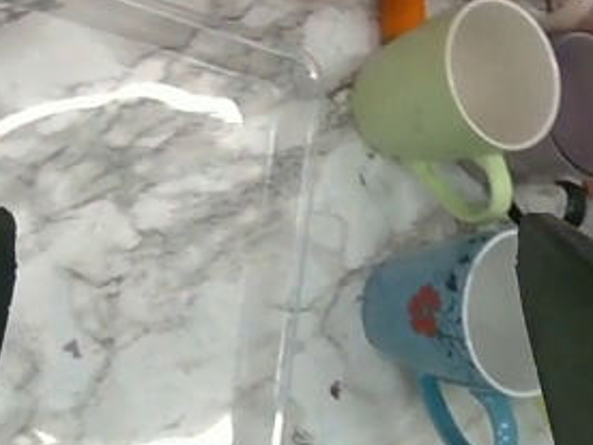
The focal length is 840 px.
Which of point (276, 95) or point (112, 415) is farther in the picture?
point (276, 95)

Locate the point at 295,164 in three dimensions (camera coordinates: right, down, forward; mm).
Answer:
(0, -34, 482)

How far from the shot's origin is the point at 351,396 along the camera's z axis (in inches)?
19.29

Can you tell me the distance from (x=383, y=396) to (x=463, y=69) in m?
0.19

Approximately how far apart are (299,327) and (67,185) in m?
0.15

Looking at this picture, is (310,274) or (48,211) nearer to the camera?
(48,211)

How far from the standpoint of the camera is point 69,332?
1.343 ft

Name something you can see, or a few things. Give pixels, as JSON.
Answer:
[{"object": "clear tray", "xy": [125, 308]}]

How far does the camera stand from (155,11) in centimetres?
44.2

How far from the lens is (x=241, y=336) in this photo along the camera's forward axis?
0.46 meters

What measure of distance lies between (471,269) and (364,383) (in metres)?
0.12

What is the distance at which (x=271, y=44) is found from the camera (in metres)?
0.48

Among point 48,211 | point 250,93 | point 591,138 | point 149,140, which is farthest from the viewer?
point 591,138

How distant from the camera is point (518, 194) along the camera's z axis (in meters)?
0.57

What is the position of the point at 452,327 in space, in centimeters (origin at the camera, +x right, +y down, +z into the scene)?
(7.4, 4.9, 40.9)

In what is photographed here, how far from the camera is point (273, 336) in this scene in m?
0.47

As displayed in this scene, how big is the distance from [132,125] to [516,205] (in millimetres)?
245

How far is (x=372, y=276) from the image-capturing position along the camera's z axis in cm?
49.7
